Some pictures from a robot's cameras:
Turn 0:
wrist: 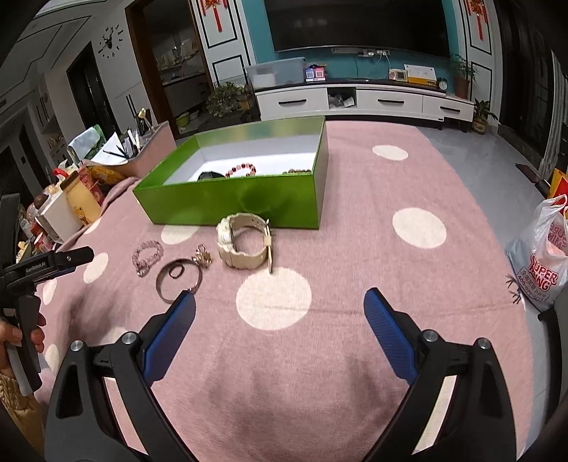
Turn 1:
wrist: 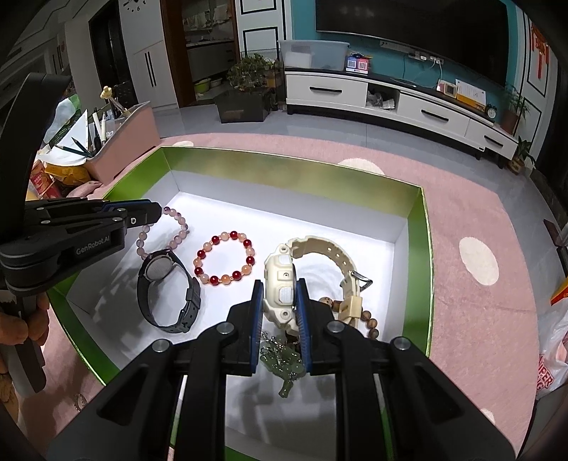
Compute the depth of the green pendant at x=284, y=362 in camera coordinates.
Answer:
128 mm
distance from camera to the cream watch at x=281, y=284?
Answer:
110 mm
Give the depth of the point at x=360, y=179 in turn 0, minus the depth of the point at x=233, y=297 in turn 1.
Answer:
139 mm
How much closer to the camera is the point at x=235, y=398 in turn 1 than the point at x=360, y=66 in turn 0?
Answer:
1371 mm
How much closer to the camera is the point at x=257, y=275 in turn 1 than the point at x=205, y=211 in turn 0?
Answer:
86 mm
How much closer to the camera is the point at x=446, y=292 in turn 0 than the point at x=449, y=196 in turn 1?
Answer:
83 mm
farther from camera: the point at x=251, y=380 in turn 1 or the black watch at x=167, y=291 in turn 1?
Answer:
the black watch at x=167, y=291 in turn 1
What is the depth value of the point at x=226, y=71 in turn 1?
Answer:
2779 mm
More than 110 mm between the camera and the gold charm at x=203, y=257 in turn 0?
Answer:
yes
